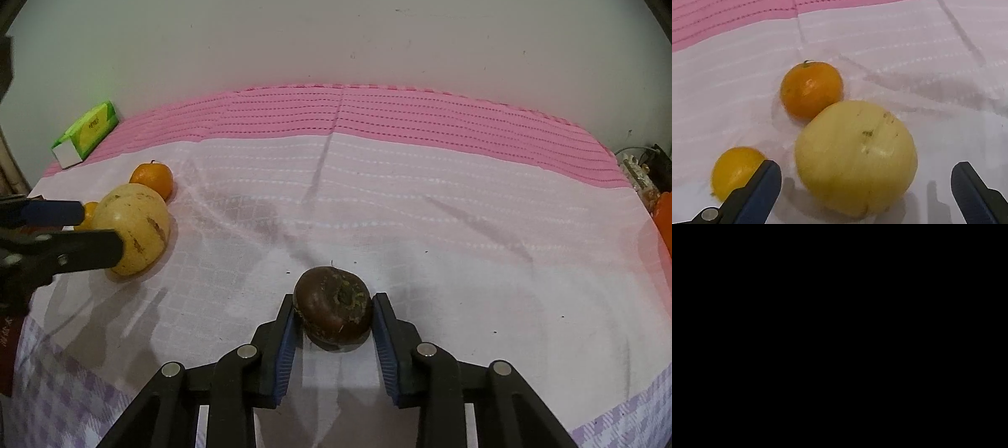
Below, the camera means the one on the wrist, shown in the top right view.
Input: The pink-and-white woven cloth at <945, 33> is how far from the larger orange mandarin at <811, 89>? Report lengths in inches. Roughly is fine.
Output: 5 inches
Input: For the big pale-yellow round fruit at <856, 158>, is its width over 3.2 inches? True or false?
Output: False
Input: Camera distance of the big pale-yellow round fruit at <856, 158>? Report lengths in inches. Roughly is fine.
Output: 4 inches
